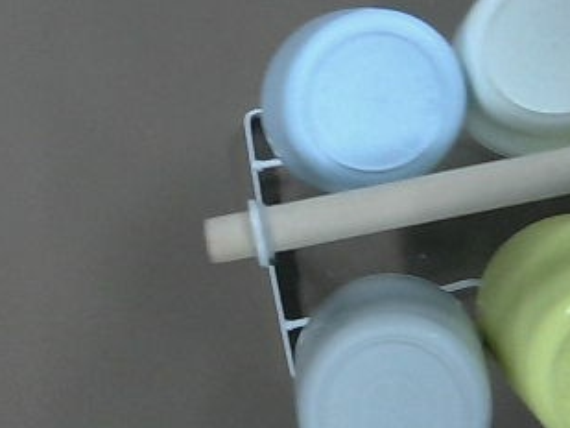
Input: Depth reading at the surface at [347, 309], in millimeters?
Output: 293
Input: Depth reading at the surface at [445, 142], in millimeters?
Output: 273
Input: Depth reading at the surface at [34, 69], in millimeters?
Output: 427
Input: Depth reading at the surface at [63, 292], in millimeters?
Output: 418
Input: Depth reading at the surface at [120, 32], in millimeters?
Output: 427
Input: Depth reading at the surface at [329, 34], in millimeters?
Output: 267
